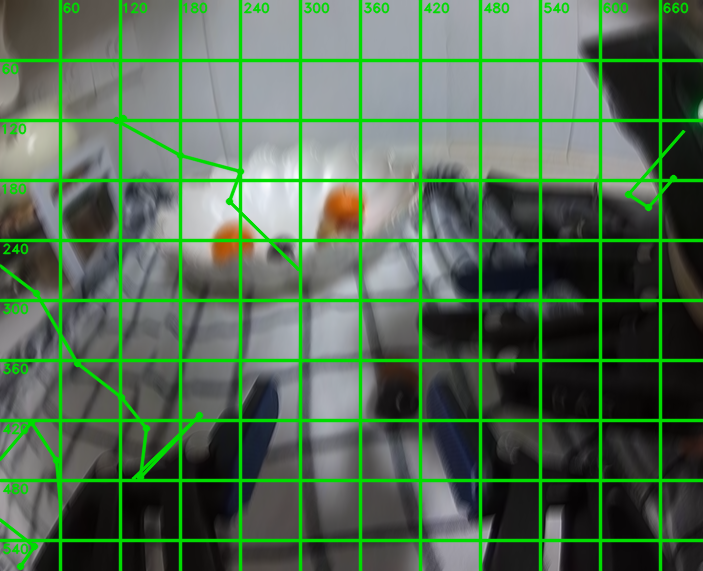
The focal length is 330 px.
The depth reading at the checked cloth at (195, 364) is 23.6 centimetres.
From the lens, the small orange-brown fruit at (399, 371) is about 21.0 centimetres away.
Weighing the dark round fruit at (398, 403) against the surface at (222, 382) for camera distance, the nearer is the dark round fruit at (398, 403).
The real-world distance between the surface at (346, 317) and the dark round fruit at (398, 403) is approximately 10.1 centimetres.
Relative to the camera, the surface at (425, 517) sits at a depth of 14.3 centimetres.
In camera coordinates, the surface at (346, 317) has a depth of 26.9 centimetres.
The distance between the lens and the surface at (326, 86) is 40.5 centimetres.
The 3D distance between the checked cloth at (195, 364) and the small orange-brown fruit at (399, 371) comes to 15.9 centimetres.
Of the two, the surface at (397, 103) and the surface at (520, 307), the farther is the surface at (397, 103).
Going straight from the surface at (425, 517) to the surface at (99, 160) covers 56.5 centimetres.
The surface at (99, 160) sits 35.9 centimetres from the camera.
